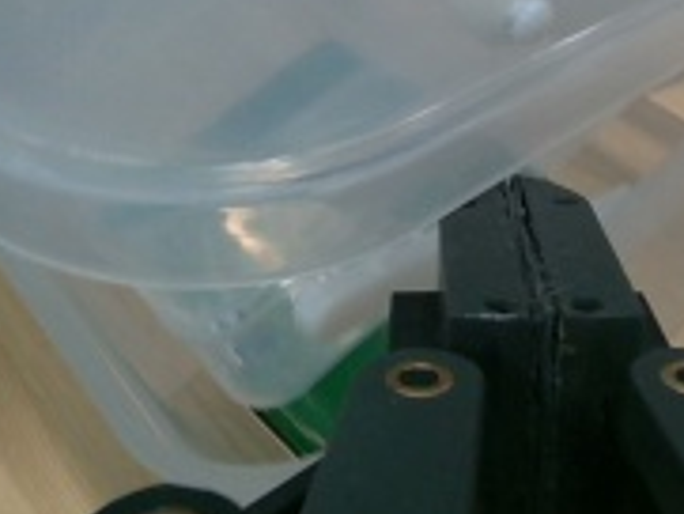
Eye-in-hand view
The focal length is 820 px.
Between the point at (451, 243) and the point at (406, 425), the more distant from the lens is the point at (451, 243).
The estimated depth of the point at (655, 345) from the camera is 3.2 inches.
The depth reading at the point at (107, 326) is 11.0 inches.
